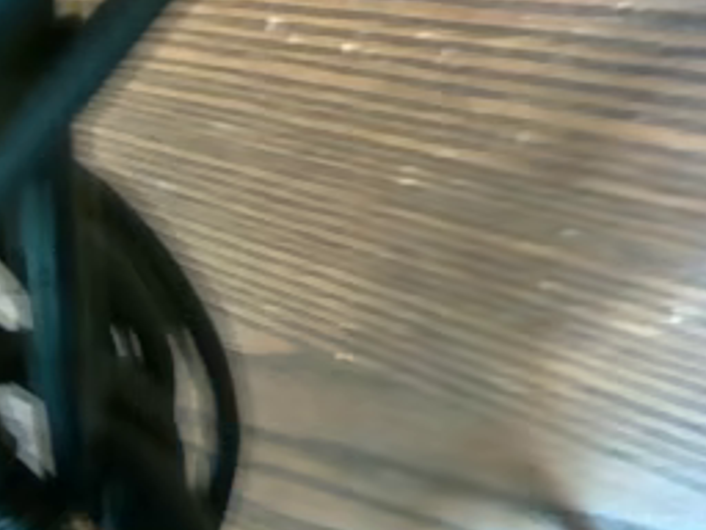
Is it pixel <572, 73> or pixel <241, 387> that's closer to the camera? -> pixel <572, 73>
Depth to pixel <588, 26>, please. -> 15.9 cm
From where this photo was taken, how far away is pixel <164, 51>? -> 21.5 cm
